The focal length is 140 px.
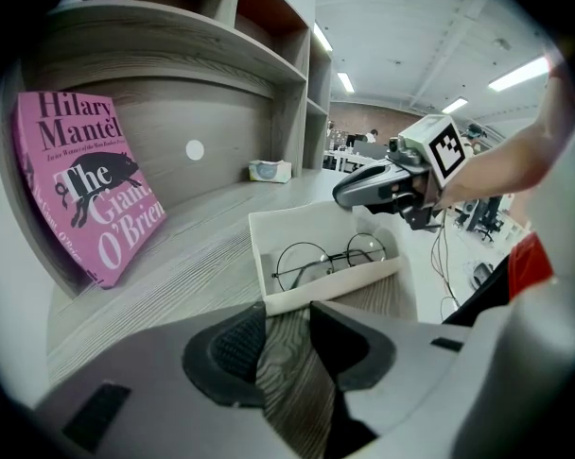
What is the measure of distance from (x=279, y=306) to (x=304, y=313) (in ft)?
0.075

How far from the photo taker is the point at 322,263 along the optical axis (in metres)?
0.150

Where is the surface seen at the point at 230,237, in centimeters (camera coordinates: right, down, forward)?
(-8.1, 1.1, 19.1)

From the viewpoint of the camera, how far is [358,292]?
0.131m

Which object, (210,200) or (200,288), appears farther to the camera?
(210,200)

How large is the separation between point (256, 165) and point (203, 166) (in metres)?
0.158

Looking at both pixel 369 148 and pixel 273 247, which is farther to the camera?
pixel 369 148

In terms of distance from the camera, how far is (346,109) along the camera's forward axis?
11.055 feet

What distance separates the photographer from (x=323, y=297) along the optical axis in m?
0.120

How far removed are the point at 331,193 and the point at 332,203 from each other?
0.699ft

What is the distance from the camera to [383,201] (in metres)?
0.164

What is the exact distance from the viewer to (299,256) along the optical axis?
152mm

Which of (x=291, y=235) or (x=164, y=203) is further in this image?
(x=164, y=203)

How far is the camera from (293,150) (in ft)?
1.526

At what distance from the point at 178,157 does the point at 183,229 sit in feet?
0.607

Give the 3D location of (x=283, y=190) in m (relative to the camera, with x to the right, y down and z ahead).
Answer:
(-0.011, -0.107, 0.376)

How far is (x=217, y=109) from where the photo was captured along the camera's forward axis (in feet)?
0.897
